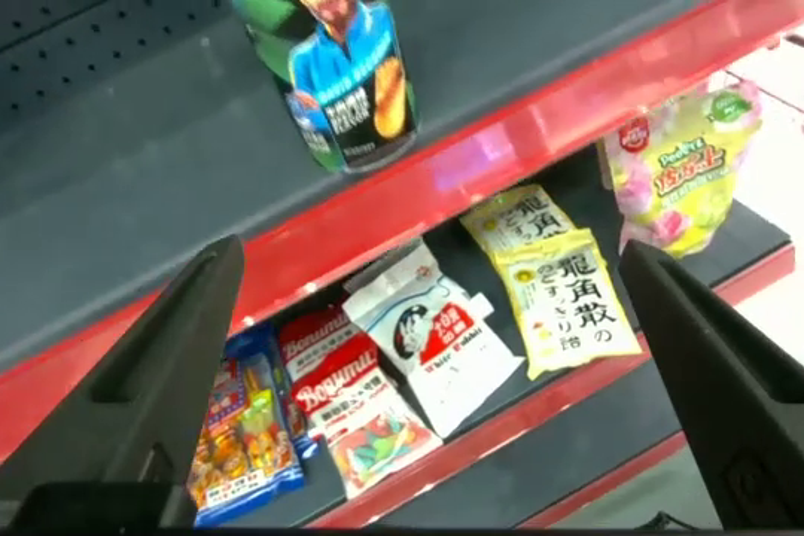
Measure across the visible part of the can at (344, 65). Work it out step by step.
Physical size ≈ 5.8 cm
Edges: (283, 95), (397, 41)
Apparent size = √((397 − 283)² + (95 − 41)²) = 126 px
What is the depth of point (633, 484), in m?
0.93
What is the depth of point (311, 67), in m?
0.21
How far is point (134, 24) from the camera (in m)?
0.42
